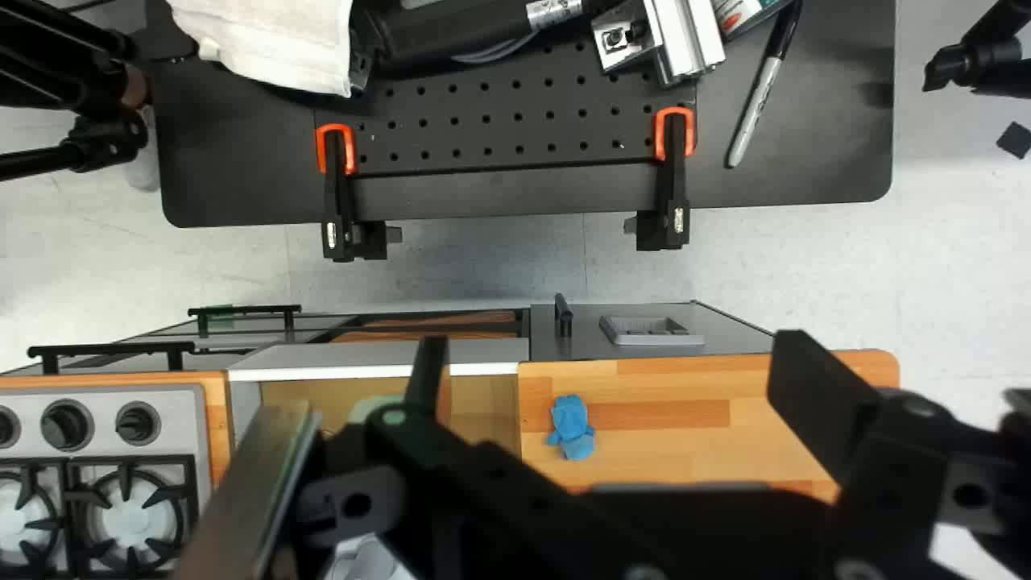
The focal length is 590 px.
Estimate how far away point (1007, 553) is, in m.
0.110
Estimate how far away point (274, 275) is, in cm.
126.5
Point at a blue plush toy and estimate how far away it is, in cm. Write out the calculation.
Pixel: (574, 433)
Endpoints: (570, 395), (570, 459)
Apparent span = 459 − 395 = 64 px
Real span ≈ 6.2 cm
Depth = focal length × real span / apparent span = 590 × 6.2 / 64 = 57.2 cm
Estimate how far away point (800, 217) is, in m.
1.172
